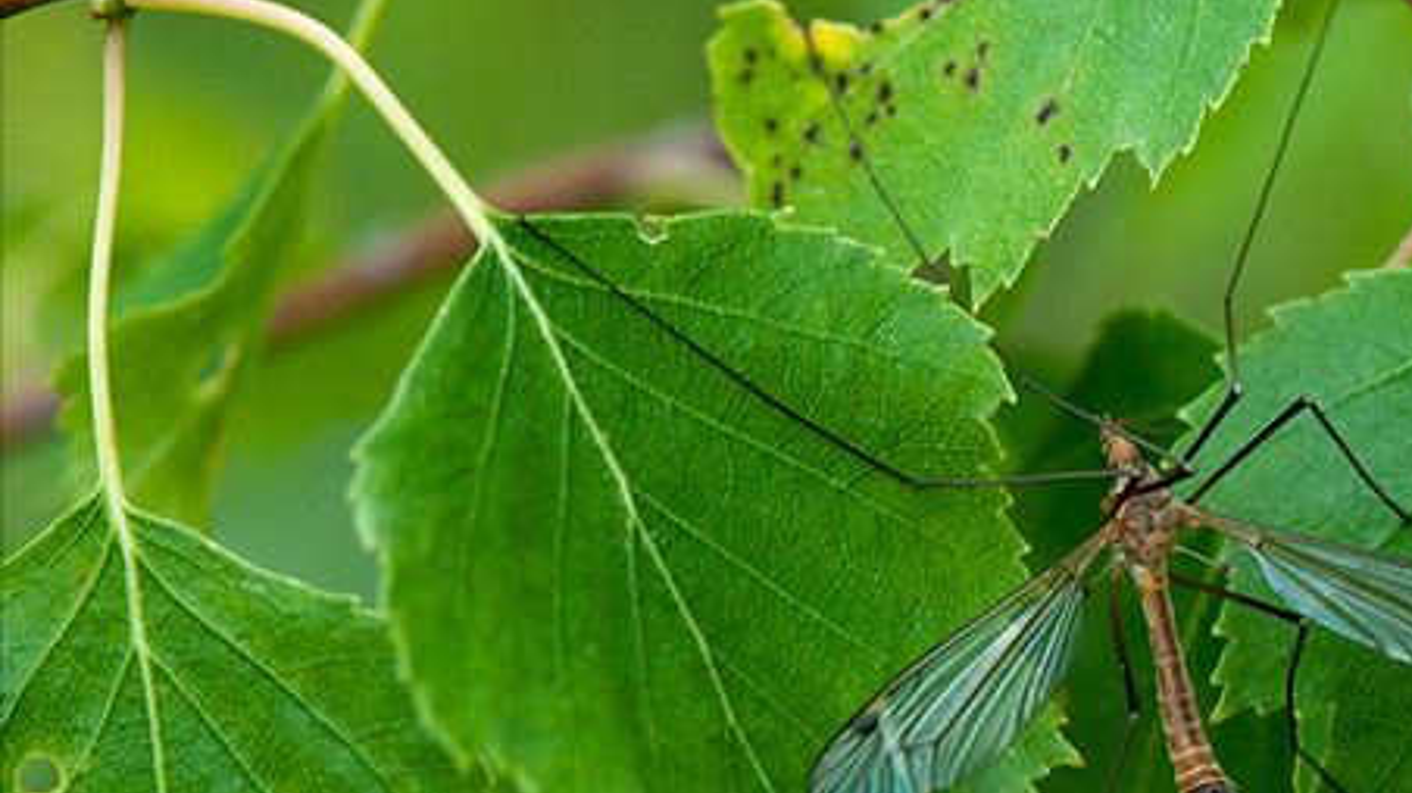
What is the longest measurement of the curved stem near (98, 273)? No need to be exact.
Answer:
About 2 cm.
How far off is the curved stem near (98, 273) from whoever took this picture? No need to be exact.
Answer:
About 12 cm.
